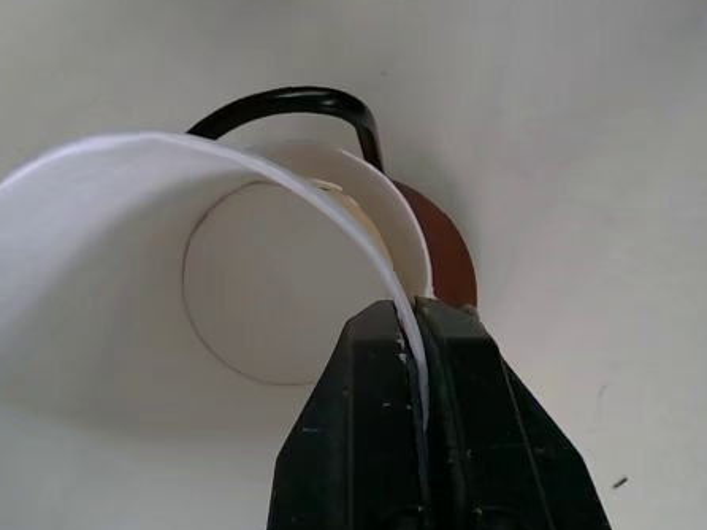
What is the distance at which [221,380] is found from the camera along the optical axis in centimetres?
15.9

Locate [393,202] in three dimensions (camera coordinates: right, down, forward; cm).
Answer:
(1.1, -1.7, 17.0)

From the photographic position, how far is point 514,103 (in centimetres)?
25.5

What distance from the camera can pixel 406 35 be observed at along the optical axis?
0.26m

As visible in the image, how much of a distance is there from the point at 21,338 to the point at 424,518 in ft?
0.23

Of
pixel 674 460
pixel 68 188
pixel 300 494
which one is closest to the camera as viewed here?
pixel 300 494

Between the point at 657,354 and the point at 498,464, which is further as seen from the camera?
the point at 657,354

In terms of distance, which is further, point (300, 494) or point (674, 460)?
point (674, 460)

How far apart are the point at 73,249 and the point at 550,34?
0.22 meters

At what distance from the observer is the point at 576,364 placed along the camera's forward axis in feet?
0.79

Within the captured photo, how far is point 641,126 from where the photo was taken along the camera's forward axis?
0.823 ft

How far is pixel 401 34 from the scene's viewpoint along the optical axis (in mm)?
262

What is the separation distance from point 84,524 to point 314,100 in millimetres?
99

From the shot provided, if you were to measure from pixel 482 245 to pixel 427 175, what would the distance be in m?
0.04

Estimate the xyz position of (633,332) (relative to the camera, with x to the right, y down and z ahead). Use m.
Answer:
(0.107, 0.026, 0.241)

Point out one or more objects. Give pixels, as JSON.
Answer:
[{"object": "cup", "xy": [121, 319]}]

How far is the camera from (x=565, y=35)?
258 millimetres

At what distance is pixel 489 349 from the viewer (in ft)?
0.24
